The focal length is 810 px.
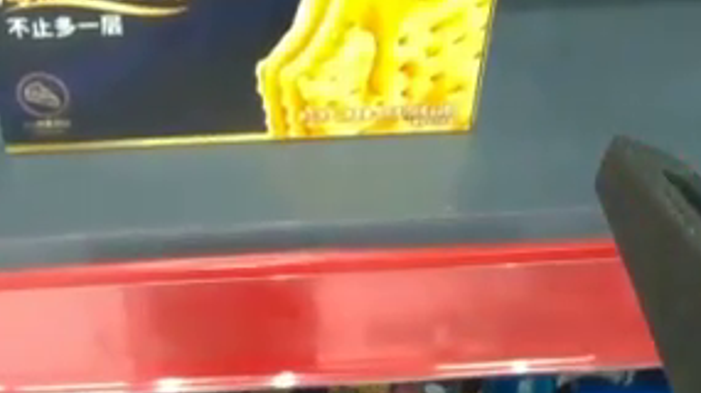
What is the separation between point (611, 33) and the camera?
33.2cm

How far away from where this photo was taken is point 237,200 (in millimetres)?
239

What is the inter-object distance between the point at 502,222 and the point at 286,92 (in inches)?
3.04

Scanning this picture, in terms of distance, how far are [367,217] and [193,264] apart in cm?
5.2

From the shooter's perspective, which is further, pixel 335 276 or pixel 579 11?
pixel 579 11

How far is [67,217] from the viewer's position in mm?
227

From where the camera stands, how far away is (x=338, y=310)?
0.762 ft

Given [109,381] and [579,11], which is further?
[579,11]

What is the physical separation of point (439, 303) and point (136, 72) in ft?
0.38

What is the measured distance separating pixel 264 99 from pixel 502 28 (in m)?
0.12

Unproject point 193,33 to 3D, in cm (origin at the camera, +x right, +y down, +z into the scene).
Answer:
(-4.8, -5.0, 24.0)

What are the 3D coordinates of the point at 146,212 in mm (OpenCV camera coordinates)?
(-60, 5, 231)

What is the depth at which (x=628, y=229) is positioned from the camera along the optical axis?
125mm

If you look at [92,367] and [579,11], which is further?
[579,11]

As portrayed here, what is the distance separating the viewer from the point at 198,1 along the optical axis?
0.23 m

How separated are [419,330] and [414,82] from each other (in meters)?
0.08

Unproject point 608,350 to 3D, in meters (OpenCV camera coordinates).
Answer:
(0.075, 0.045, 0.249)

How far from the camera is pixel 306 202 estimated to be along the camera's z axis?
0.24 metres

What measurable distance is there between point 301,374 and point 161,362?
0.04m

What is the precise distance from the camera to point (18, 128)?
254mm

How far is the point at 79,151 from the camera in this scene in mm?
257
